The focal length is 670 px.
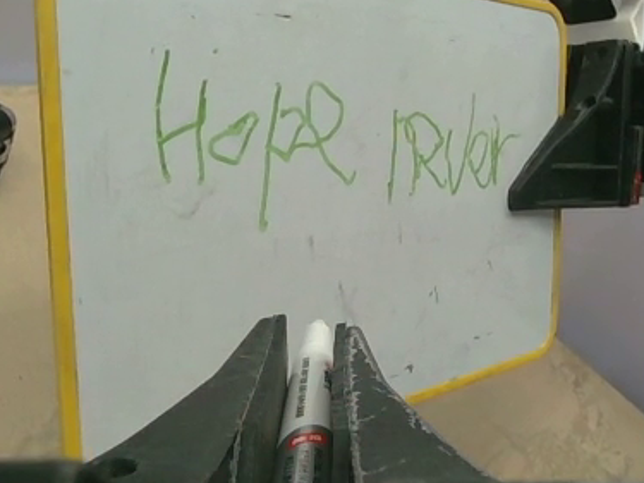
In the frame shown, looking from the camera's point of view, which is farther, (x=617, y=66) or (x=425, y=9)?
(x=617, y=66)

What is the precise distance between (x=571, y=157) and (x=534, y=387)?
0.362 m

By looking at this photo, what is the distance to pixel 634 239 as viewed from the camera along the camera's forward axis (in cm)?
76.3

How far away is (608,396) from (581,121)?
0.459m

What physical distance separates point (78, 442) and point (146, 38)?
0.145 meters

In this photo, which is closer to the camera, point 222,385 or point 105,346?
point 222,385

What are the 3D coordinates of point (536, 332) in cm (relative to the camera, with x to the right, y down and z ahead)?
(13.0, 5.5, 40.2)

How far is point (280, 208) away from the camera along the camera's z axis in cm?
28.2

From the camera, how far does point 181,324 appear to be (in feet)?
0.850

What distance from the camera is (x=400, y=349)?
1.093 feet

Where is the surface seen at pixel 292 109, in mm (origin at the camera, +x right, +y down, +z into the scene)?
(-12, -55, 281)

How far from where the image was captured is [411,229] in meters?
0.330

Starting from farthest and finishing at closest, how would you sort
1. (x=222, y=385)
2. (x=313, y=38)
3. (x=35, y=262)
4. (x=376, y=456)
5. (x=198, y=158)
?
1. (x=35, y=262)
2. (x=313, y=38)
3. (x=198, y=158)
4. (x=222, y=385)
5. (x=376, y=456)

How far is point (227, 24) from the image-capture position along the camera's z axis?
0.258 metres

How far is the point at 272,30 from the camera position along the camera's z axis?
271 millimetres

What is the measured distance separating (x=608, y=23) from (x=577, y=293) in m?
0.467

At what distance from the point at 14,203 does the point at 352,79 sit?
372 mm

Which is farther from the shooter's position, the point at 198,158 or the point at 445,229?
the point at 445,229

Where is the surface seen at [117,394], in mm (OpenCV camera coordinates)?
(-74, 55, 246)

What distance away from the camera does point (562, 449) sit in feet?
2.040

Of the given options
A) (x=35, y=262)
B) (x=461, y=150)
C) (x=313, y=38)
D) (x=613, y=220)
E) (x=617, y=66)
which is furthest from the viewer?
(x=613, y=220)

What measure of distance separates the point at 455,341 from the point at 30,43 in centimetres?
58.7

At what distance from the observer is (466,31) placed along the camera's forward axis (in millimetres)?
341
